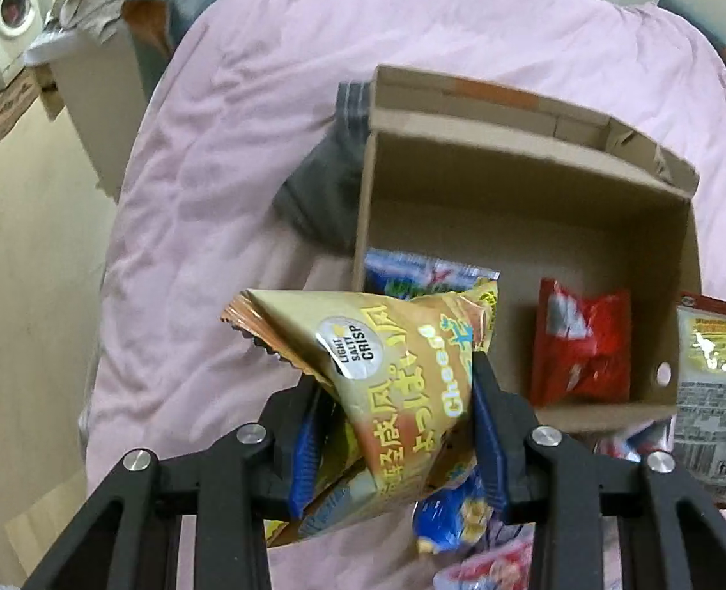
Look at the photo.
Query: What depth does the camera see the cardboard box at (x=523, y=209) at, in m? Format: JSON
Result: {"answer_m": 0.321}
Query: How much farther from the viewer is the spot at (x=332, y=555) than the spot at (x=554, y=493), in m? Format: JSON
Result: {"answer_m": 0.177}
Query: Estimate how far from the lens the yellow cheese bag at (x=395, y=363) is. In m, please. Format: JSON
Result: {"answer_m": 0.090}
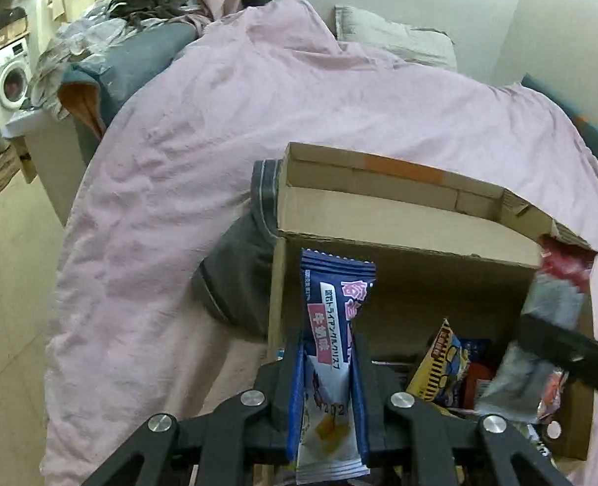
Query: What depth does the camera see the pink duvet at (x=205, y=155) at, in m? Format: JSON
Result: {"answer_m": 0.388}
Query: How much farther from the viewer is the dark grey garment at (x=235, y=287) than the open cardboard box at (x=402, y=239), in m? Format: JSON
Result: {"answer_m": 0.087}
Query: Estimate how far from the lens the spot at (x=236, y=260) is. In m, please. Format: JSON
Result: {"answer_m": 0.283}
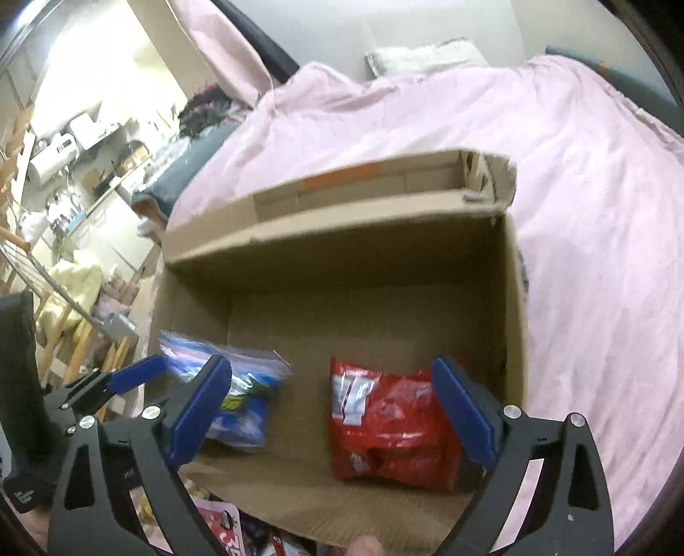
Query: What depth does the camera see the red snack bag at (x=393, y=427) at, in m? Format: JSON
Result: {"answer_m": 0.154}
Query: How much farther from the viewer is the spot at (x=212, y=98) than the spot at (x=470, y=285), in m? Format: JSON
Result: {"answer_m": 0.536}
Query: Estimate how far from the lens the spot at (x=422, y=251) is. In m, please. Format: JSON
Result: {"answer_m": 0.159}
